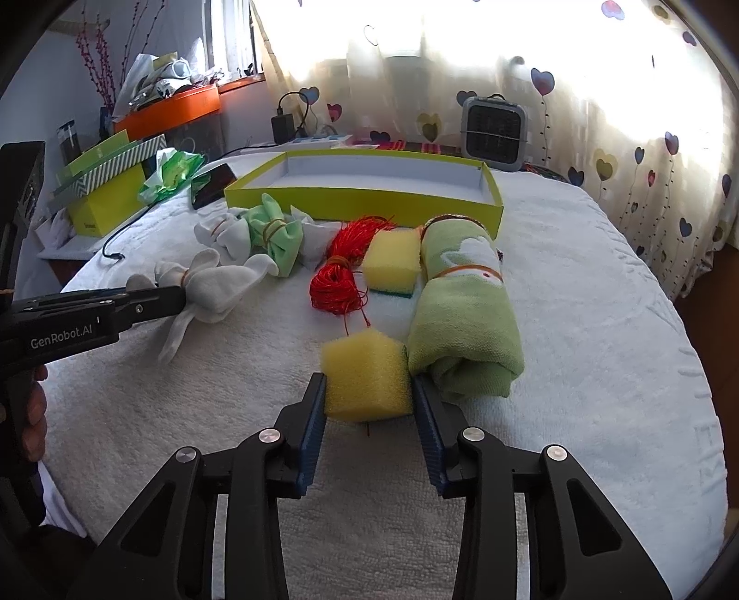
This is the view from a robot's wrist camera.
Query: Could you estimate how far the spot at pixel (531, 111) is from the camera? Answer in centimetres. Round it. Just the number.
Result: 43
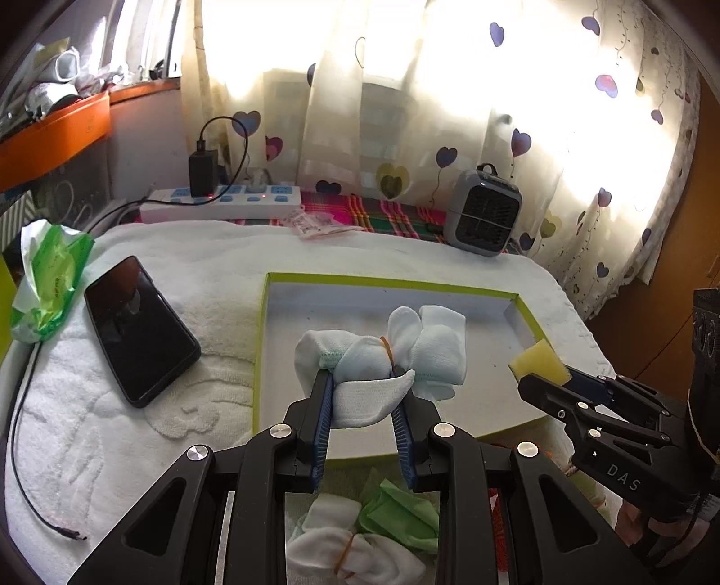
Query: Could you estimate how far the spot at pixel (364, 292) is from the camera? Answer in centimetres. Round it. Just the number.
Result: 25
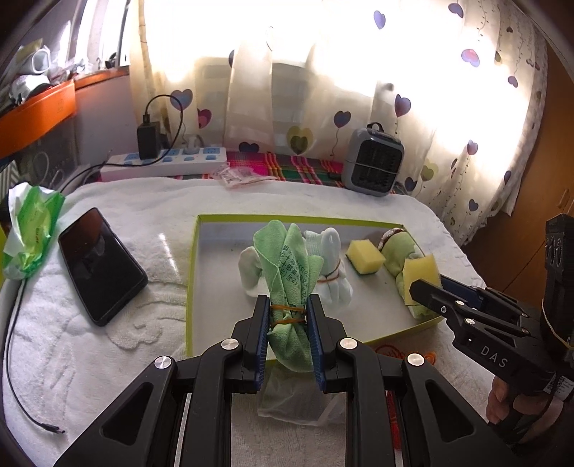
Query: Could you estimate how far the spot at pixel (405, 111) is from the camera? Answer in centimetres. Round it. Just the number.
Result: 45
